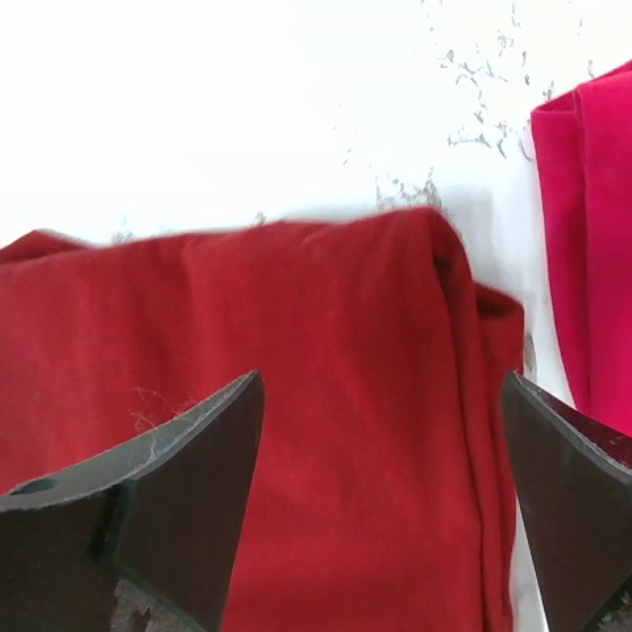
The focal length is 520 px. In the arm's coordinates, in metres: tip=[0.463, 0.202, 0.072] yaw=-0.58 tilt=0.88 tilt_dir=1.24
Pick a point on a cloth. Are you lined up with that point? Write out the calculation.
Cloth: pixel (379, 527)
Where the gripper would land if lowered vertically: (409, 373)
Offset right in the image ≈ -0.013 m
Offset up in the image ≈ -0.057 m
Image right, in the arm's axes = (cos(yaw), sin(yaw)) = (cos(-0.58), sin(-0.58)) = (0.836, -0.548)
Image up, in the arm's axes = (-sin(yaw), cos(yaw)) = (0.548, 0.836)
Move = offset right * image right + offset up * image up = -0.013 * (0.836, -0.548) + (-0.057) * (0.548, 0.836) = (-0.042, -0.041) m
Target = tip + move = (0.463, 0.202) + (-0.042, -0.041) = (0.421, 0.161) m
Length of the move = sqrt((-0.042)^2 + (-0.041)^2) = 0.059 m
Lined up (within 0.02 m)? 0.059 >= 0.02, so no
